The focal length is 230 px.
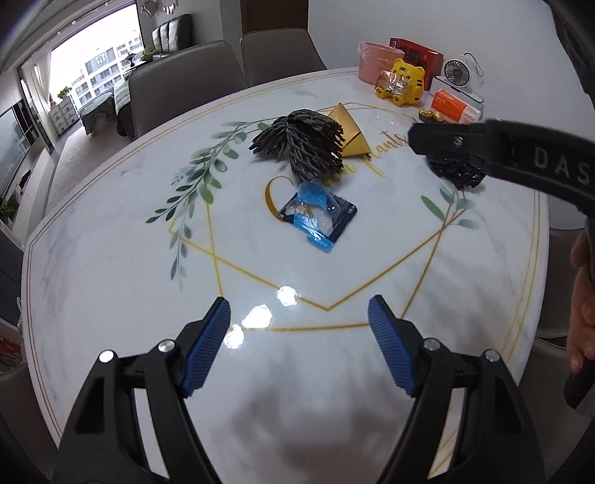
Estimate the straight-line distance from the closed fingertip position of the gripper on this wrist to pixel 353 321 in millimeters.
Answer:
96

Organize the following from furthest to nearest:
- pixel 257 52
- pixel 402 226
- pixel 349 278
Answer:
1. pixel 257 52
2. pixel 402 226
3. pixel 349 278

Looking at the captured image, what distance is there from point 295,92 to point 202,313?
1.660 feet

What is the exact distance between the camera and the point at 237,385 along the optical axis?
0.17 meters

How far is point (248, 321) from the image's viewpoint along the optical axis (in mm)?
200

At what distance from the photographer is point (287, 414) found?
155 millimetres

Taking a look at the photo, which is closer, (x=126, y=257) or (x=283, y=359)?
(x=283, y=359)

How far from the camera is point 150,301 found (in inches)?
8.05

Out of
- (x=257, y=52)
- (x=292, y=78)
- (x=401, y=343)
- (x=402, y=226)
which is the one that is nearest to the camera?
(x=401, y=343)

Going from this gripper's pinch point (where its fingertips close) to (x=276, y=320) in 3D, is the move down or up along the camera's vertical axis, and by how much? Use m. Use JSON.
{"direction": "down", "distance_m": 0.038}

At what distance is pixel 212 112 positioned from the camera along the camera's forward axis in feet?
1.35

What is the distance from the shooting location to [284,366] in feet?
0.59

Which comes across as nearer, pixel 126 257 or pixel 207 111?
pixel 126 257

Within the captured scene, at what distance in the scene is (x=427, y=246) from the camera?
244 mm

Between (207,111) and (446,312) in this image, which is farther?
(207,111)

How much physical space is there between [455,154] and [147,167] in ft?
1.38

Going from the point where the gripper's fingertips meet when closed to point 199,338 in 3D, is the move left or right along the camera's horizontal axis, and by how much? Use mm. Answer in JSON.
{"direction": "left", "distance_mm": 40}

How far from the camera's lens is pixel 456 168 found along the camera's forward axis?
11.15 inches

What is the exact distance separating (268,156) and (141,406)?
36.2 cm

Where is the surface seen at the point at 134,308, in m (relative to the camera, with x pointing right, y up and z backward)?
(-0.182, -0.074, -0.198)

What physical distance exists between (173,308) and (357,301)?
186 mm

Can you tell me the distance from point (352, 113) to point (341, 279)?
0.36 m

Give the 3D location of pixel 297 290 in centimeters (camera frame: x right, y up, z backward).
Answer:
(-0.1, -4.7, -21.7)

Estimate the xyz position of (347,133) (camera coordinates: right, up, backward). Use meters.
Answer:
(0.071, 0.157, -0.301)

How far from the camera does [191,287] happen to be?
0.707 ft

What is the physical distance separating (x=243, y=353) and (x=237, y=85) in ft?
2.60

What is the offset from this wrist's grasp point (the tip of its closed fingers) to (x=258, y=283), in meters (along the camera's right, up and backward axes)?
(-0.039, -0.006, -0.090)
